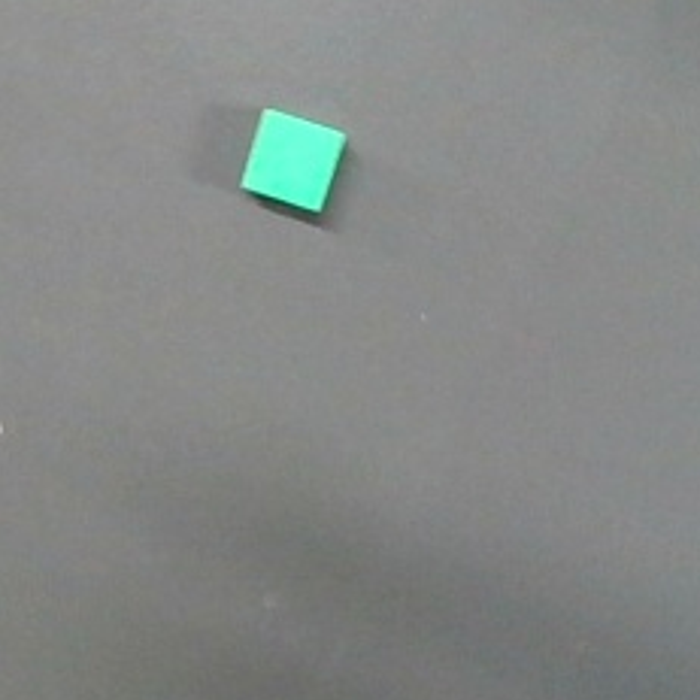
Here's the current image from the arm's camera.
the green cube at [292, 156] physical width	4 cm.
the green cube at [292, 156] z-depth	51 cm.
